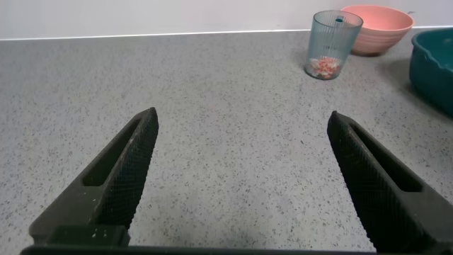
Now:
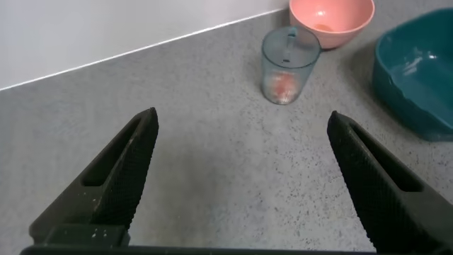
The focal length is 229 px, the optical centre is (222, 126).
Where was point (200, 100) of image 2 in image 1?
[250, 65]
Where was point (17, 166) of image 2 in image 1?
[91, 74]
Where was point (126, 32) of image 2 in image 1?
[205, 15]
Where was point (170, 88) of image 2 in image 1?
[227, 55]
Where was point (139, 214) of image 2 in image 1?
[176, 119]
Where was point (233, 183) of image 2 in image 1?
[266, 117]
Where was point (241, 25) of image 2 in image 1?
[295, 33]
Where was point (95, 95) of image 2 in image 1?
[166, 49]
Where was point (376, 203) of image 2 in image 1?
on the gripper
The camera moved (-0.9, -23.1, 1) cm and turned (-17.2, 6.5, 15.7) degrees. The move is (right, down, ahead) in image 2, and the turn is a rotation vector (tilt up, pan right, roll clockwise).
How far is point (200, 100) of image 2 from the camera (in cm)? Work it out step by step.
Match in image 1: (250, 65)
Lens distortion: small
Without the rotation = (250, 65) rotated by (17.2, -6.5, -15.7) degrees = (196, -19)
Disparity in y = -19 - 100 = -119 px
Pixels from centre = -19 - 126 = -145 px
Depth = (focal length × move down - pixels from centre × move ahead) / disparity = (229 × (-23.1) - (-145) × 1) / (-119) = (-5289.9 - (-145)) / (-119) = -5144.9 / (-119) = 43.2 cm
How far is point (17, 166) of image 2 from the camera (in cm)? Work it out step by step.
Match in image 1: (91, 74)
Lens distortion: small
Without the rotation = (91, 74) rotated by (17.2, -6.5, -15.7) degrees = (16, 38)
Disparity in y = 38 - 166 = -128 px
Pixels from centre = 38 - 126 = -88 px
Depth = (focal length × move down - pixels from centre × move ahead) / disparity = (229 × (-23.1) - (-88) × 1) / (-128) = (-5289.9 - (-88)) / (-128) = -5201.9 / (-128) = 40.6 cm
